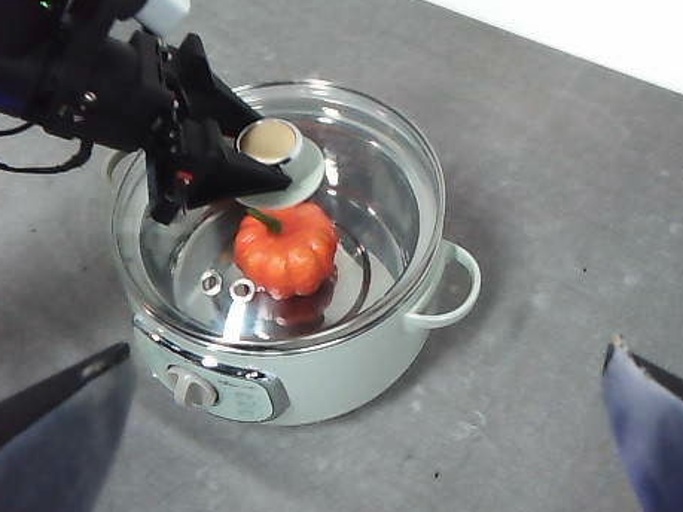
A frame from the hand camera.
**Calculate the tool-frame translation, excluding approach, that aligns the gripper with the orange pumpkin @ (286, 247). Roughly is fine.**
Left: 6 centimetres; down: 12 centimetres.

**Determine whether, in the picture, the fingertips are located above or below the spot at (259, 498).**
Above.

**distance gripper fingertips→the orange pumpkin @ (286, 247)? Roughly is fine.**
38 centimetres.

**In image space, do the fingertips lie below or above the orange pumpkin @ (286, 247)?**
Below.

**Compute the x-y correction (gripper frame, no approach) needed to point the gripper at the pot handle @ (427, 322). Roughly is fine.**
Right: 4 centimetres; down: 15 centimetres.

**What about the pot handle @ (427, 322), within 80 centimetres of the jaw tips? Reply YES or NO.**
YES.

